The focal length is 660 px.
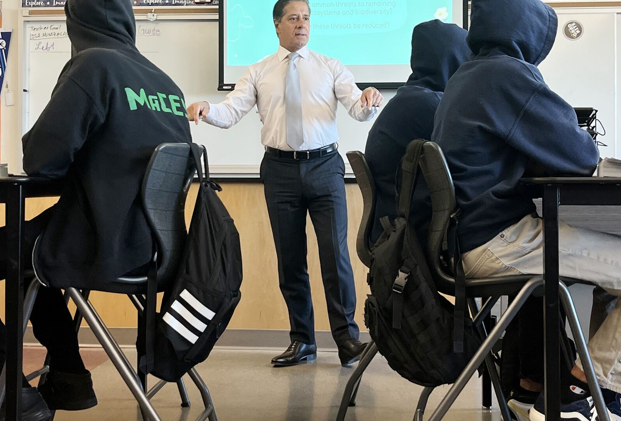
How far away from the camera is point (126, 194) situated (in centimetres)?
165

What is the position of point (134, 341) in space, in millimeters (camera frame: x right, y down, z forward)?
(-952, 708, 3629)

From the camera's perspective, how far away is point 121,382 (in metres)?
2.66

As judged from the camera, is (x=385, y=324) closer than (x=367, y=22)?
Yes

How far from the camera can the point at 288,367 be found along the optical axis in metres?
3.01

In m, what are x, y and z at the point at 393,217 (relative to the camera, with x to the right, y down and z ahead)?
(0.28, 0.02, 2.20)

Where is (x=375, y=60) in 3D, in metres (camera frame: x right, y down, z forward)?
(0.36, -0.83, 3.62)

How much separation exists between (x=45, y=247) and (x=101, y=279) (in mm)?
156

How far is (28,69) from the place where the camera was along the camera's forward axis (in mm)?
3751

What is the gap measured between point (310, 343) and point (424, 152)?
176 cm

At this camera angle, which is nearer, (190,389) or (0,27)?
(190,389)

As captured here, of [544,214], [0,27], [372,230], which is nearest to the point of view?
[544,214]

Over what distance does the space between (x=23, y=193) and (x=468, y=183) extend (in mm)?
1070

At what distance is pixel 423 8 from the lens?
3570mm

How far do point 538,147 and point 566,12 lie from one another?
7.91ft

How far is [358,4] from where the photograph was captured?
3.62 meters

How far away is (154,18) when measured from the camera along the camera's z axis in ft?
12.1

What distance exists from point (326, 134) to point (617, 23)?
1.79 meters

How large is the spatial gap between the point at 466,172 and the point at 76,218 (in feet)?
3.15

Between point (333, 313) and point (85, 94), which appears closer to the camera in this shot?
point (85, 94)

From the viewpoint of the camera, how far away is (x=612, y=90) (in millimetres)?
3572

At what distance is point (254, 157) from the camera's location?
12.1 ft

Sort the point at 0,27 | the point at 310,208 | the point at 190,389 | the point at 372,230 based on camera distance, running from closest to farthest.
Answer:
1. the point at 372,230
2. the point at 190,389
3. the point at 310,208
4. the point at 0,27
